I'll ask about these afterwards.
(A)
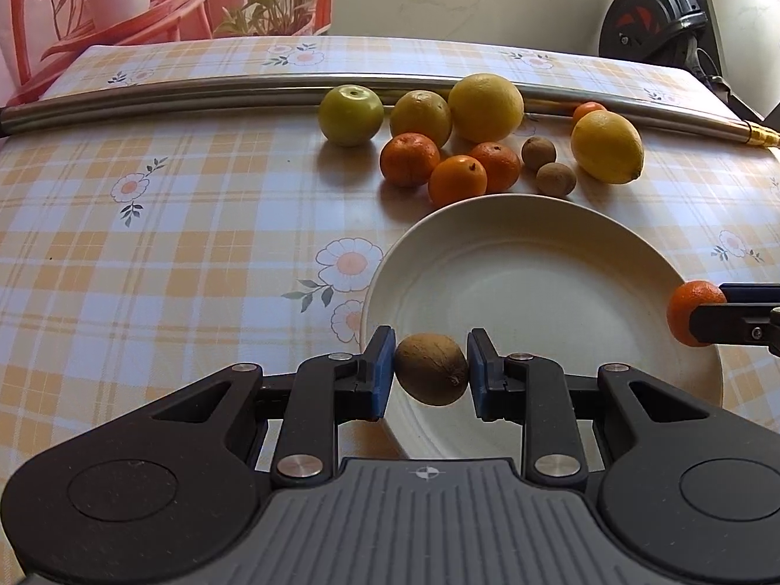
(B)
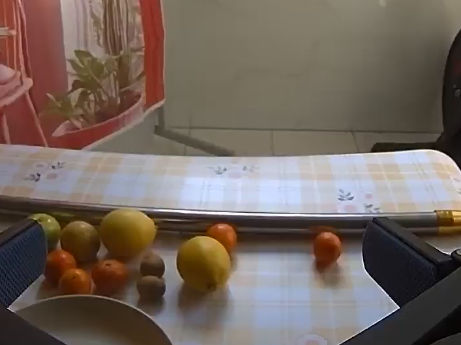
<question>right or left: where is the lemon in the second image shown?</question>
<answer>left</answer>
